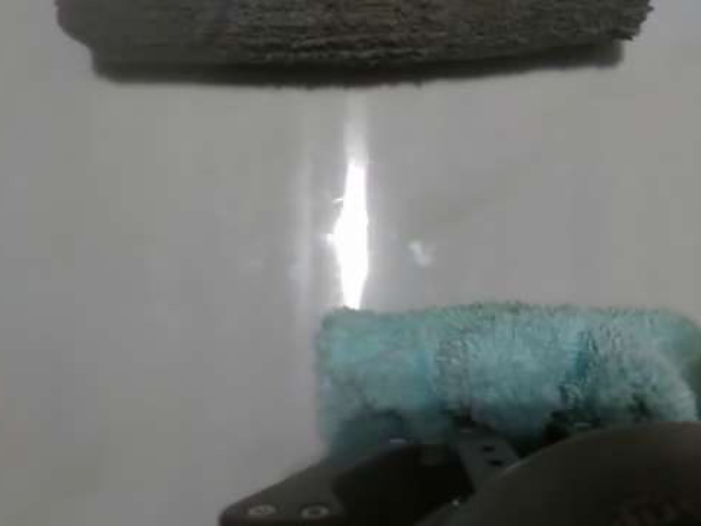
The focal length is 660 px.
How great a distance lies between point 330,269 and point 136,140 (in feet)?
0.27

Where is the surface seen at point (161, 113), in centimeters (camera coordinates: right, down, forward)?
(-6.7, -5.3, 23.9)

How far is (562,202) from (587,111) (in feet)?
0.12

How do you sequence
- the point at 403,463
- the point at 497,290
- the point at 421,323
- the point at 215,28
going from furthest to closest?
the point at 497,290, the point at 215,28, the point at 421,323, the point at 403,463

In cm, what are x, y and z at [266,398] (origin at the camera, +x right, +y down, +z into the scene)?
(-2.9, 4.6, 22.8)

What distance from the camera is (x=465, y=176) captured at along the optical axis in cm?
23.6

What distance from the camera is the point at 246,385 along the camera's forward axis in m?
0.23

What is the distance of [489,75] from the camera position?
0.24m

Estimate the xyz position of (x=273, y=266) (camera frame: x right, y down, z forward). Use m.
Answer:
(-0.027, 0.001, 0.233)

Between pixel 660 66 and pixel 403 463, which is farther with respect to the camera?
pixel 660 66

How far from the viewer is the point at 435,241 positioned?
234 millimetres

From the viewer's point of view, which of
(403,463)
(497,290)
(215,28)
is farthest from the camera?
(497,290)

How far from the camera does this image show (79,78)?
24.1cm

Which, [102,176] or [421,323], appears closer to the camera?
[421,323]

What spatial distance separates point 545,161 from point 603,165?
2.1 cm

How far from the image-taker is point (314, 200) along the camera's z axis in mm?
235

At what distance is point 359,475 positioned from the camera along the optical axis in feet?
0.39

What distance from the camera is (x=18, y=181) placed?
0.24 m

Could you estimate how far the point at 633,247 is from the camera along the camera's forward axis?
0.23 metres

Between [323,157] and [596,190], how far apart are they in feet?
0.33

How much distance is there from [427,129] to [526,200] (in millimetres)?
44

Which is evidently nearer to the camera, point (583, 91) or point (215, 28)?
point (215, 28)

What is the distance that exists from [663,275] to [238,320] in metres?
0.15
